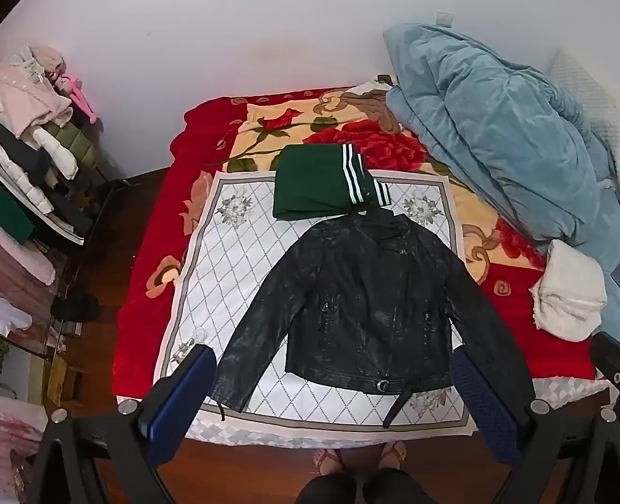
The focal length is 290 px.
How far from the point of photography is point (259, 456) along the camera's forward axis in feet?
2.821

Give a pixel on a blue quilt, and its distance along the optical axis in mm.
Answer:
(515,142), 579 mm

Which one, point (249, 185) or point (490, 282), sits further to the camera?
point (249, 185)

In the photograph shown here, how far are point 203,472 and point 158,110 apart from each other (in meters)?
1.791

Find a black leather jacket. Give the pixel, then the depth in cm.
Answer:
(367, 300), 68.6 cm

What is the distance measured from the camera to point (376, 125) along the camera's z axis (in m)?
1.039

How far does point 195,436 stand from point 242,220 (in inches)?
25.76

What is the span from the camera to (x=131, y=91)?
1.136 m

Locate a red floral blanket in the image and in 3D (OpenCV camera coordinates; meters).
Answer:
(158, 245), at (-0.512, -0.027, 0.857)

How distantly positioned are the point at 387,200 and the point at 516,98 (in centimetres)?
53.1

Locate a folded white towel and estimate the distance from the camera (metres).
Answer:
(571, 291), 0.517 metres

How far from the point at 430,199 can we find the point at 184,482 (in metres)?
1.467

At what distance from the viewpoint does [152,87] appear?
1150 mm

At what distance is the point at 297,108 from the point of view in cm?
117.5

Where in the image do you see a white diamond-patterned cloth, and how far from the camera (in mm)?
[231,245], 834 mm

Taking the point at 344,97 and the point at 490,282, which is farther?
the point at 344,97

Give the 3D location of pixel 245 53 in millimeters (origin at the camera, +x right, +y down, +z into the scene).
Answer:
(-319, -927, 1063)

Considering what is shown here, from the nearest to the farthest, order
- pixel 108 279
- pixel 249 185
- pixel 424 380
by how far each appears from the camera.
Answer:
pixel 424 380 → pixel 249 185 → pixel 108 279

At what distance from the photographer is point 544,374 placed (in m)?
0.498

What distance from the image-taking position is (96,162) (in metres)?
1.485

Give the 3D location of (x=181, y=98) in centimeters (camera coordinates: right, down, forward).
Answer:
(-70.0, -82.2, 124.6)

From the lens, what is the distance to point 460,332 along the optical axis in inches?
23.83
